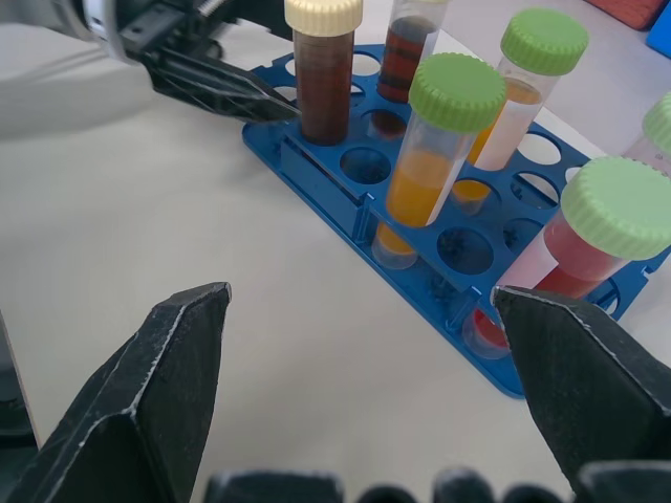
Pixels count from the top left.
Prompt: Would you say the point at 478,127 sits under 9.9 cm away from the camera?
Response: no

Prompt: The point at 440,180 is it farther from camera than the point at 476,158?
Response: no

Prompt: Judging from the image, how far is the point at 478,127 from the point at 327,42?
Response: about 8.0 cm

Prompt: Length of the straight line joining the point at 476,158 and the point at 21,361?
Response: about 25.7 cm

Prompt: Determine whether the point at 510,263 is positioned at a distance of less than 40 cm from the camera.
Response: yes

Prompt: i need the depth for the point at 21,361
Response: about 20.0 cm

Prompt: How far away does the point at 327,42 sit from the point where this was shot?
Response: about 18.5 cm

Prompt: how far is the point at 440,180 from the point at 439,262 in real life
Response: about 4.0 cm

